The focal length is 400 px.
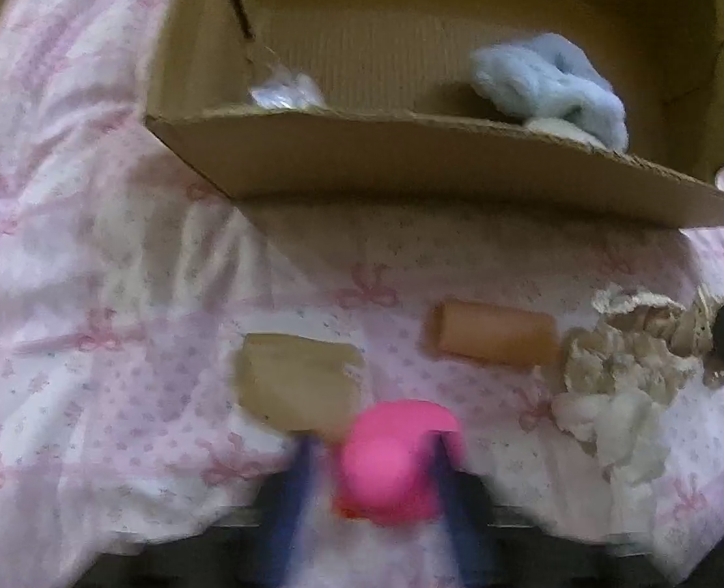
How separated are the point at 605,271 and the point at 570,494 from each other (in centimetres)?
11.2

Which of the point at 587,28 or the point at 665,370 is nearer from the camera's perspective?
the point at 665,370

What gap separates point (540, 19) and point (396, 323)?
8.73 inches

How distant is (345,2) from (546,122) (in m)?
0.137

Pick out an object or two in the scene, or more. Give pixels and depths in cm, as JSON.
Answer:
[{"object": "tan pouch", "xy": [299, 378], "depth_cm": 14.0}, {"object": "pink toy", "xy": [393, 460], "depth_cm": 11.7}, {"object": "peach roll", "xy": [494, 336], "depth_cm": 16.0}, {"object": "cream ruffled scrunchie", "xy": [611, 388], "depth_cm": 14.2}]

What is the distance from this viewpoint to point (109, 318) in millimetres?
152

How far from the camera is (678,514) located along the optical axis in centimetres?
12.0

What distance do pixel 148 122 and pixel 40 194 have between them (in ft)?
0.438

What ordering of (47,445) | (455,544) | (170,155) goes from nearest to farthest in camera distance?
(455,544) → (47,445) → (170,155)

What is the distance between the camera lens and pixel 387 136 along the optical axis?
10.4 cm

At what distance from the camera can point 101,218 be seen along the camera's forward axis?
15.8 centimetres

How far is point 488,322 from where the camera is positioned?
0.527ft

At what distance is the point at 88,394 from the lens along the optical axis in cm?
14.1

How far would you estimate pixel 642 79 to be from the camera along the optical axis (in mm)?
204

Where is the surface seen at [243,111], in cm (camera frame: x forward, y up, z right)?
(8.8, 4.5, -2.9)

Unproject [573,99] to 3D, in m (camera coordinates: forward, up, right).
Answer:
(0.137, 0.084, 0.087)

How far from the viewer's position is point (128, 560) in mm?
58

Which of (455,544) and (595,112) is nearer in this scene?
(455,544)
